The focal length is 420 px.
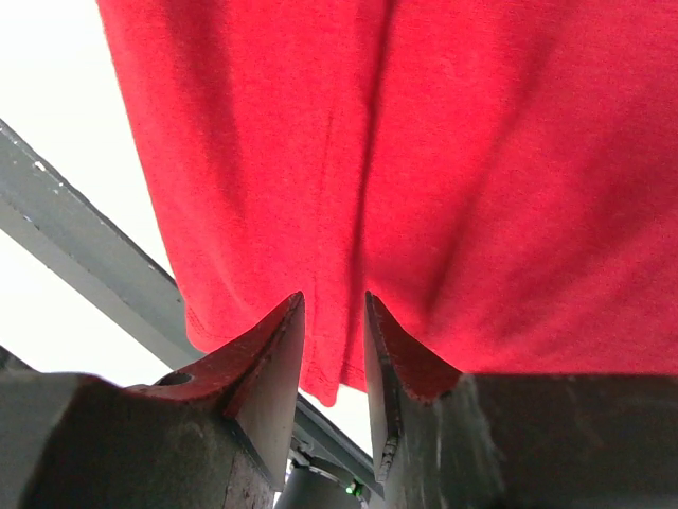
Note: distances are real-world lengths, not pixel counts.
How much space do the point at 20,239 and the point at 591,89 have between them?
355mm

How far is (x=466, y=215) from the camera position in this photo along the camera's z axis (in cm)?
13.3

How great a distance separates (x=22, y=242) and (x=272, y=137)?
263mm

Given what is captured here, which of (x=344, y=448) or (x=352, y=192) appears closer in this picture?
(x=352, y=192)

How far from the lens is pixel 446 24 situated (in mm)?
100

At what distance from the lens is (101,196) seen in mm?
222

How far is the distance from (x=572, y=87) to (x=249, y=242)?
0.13 meters

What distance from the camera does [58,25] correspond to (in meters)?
0.15

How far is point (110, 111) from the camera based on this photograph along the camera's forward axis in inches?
6.85

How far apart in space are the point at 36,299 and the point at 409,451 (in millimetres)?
438

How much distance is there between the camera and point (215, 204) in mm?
164

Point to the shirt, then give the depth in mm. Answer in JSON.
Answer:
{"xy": [477, 159], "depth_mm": 120}

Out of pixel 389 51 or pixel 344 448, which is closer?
pixel 389 51

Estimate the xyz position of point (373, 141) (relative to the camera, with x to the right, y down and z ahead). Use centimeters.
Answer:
(0.8, -3.4, 12.9)

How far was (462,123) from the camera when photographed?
0.378ft

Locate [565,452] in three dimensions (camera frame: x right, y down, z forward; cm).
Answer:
(1.6, 1.5, 3.0)

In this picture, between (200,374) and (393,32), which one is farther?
(393,32)

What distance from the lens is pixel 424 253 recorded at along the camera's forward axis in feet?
0.49
